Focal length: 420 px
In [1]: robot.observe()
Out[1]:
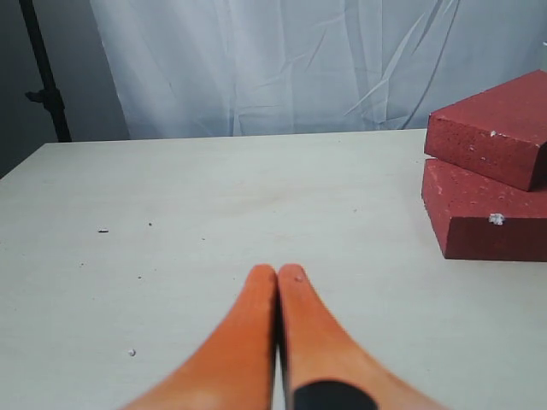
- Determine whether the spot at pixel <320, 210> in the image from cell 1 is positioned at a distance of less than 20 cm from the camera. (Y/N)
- N.
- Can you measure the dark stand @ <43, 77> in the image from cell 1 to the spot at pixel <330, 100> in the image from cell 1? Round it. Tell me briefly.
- 48 cm
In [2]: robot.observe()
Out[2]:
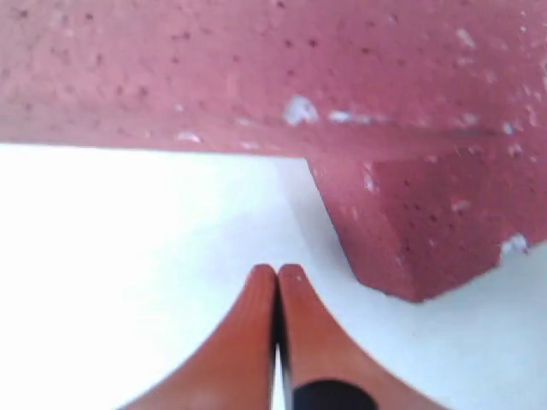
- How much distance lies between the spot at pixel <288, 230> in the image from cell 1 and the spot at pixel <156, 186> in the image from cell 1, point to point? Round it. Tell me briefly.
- Close to 21 cm.
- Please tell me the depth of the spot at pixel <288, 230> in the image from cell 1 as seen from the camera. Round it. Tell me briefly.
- About 46 cm.
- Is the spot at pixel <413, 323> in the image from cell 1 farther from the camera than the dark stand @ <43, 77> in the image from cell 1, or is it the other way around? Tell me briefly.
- That's the dark stand @ <43, 77> in the image from cell 1.
